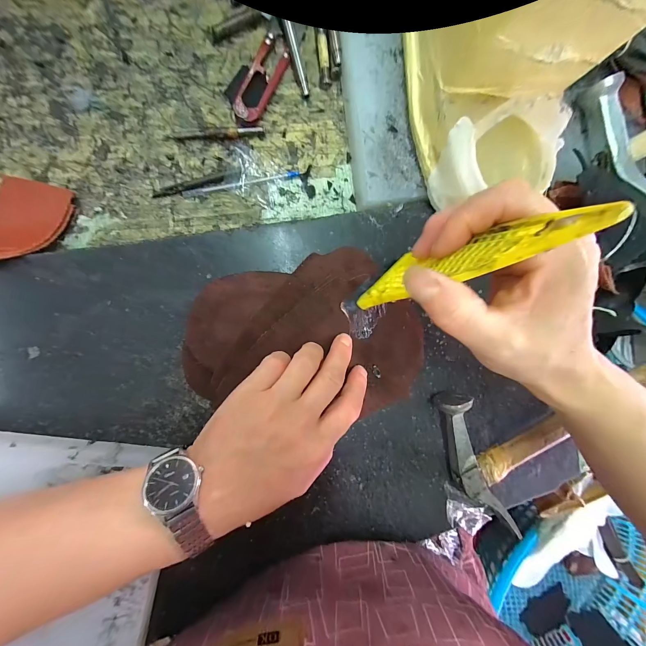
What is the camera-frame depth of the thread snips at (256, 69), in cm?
22.7
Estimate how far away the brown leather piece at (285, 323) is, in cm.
21.5
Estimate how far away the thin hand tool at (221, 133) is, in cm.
22.5
